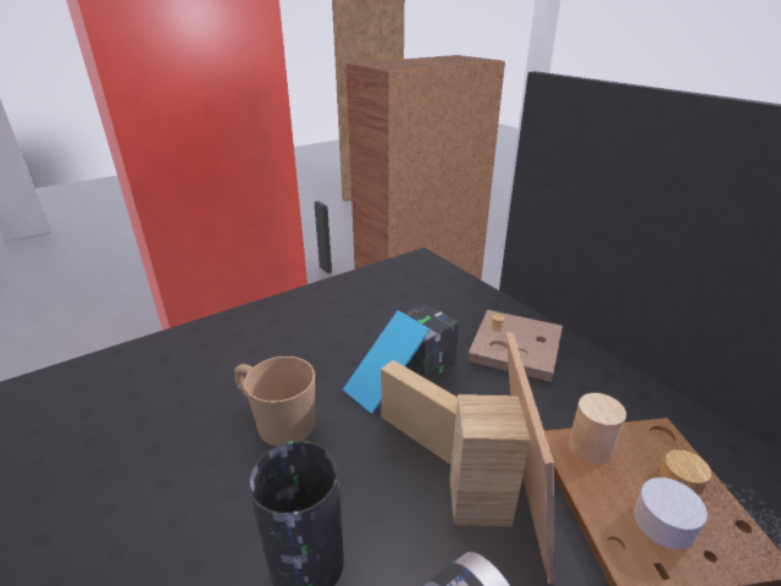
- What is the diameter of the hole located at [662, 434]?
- 26 mm.
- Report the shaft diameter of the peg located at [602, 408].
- 44 mm.
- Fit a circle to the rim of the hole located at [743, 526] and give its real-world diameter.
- 13 mm.
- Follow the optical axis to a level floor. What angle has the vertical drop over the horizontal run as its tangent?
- 31 degrees.
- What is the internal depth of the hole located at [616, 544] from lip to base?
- 4 mm.
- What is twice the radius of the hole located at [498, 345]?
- 25 mm.
